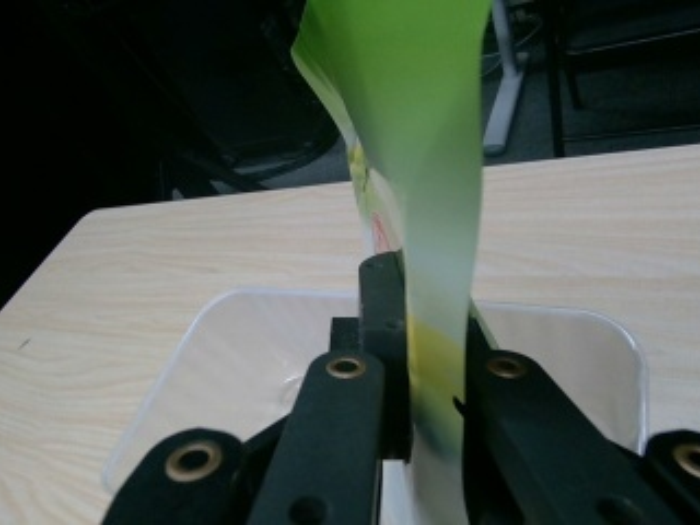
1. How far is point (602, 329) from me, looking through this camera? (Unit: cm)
~19.2 centimeters
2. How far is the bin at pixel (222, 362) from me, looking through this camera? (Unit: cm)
~30.5 centimeters
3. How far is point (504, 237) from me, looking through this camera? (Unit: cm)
~35.8 centimeters
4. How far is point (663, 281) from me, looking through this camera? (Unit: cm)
~28.5 centimeters
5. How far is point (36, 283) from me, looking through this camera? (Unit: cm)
~62.8 centimeters
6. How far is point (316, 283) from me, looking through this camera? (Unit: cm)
~40.9 centimeters
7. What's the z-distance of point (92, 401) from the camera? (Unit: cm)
~42.6 centimeters
